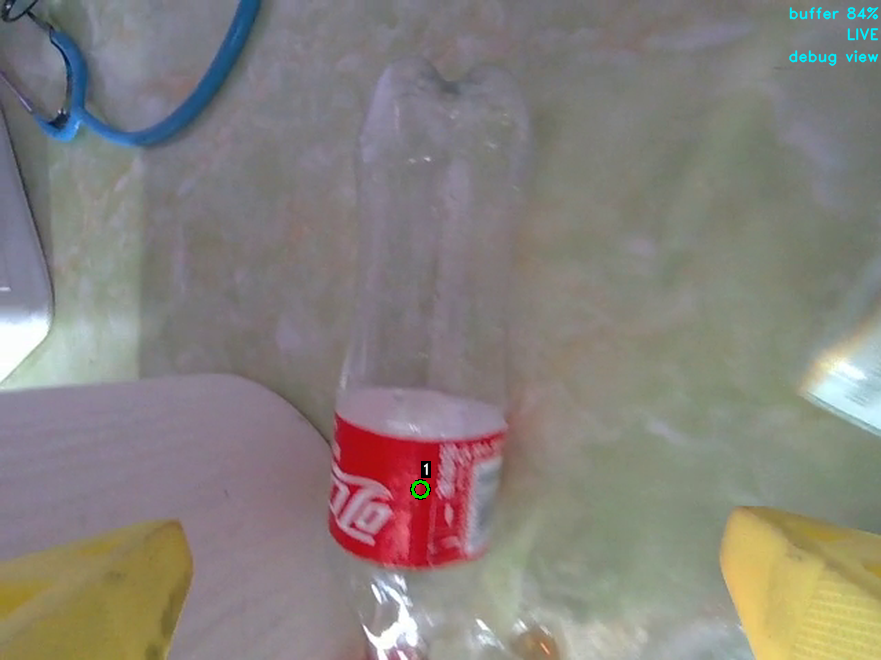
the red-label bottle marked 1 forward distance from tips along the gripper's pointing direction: 2.6 in
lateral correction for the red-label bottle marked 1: Left: 0.4 in
